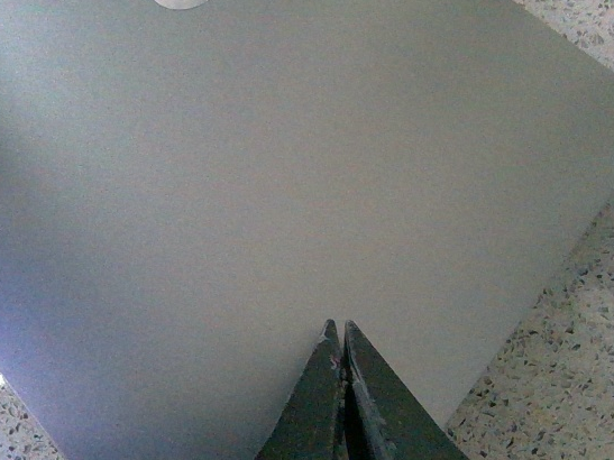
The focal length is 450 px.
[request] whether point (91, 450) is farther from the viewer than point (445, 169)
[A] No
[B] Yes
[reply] A
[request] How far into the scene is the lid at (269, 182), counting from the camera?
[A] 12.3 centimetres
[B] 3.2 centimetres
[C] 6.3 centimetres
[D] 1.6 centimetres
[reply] A
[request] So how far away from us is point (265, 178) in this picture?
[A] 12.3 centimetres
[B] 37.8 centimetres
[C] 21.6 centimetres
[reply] A
